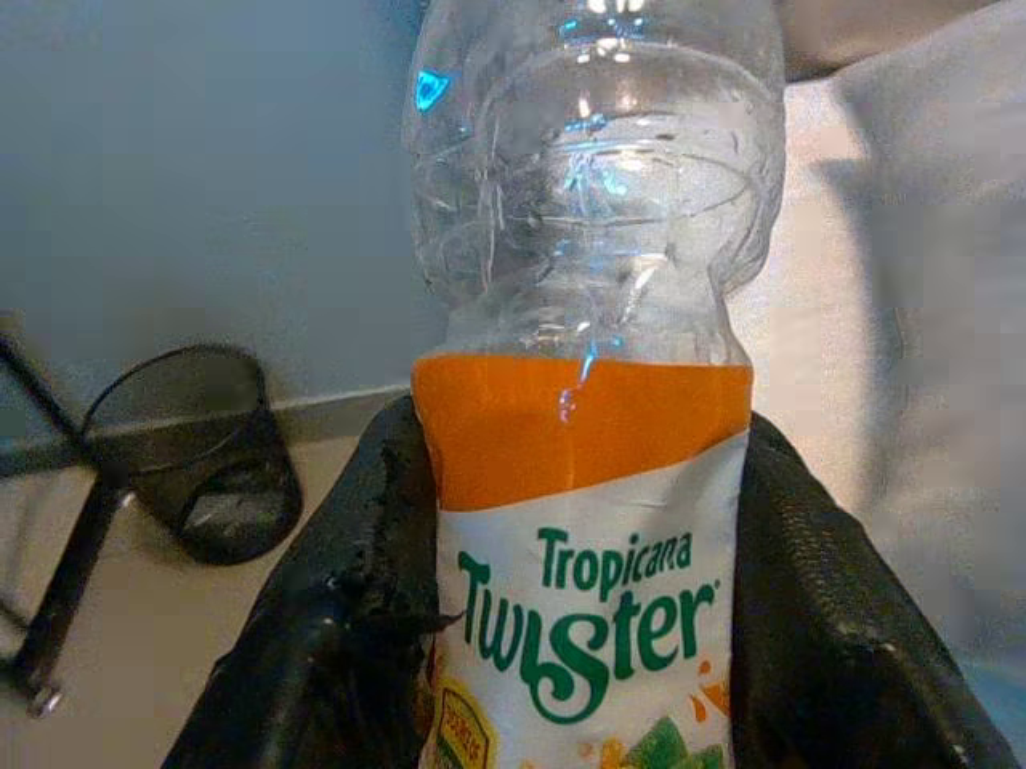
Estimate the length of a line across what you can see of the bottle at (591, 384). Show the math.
Actual size ≈ 3.7 cm
Endpoints: (412, 384), (751, 384)
Apparent size = 751 − 412 = 339 px
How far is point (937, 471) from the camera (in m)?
0.238
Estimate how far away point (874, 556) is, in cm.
6.3
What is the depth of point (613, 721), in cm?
6.2
